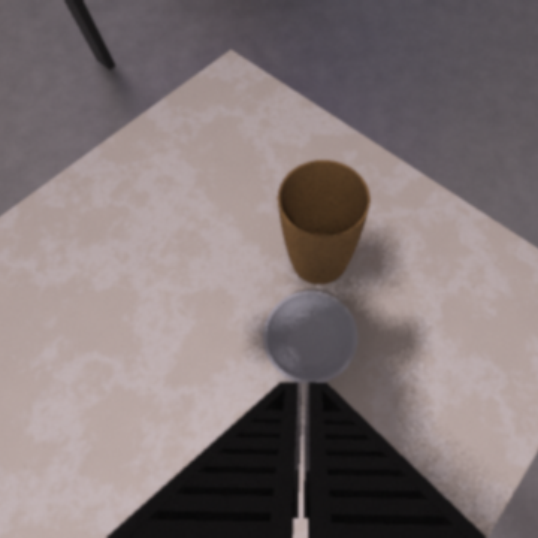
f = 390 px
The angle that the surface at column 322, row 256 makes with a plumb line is 2 degrees.
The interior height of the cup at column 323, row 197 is 0.105 m.
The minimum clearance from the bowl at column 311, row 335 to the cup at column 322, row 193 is 0.015 m.
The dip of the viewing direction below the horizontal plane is 66 degrees.
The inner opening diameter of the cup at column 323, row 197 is 0.067 m.
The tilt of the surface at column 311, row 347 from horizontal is 0 degrees.
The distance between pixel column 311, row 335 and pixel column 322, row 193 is 0.131 m.
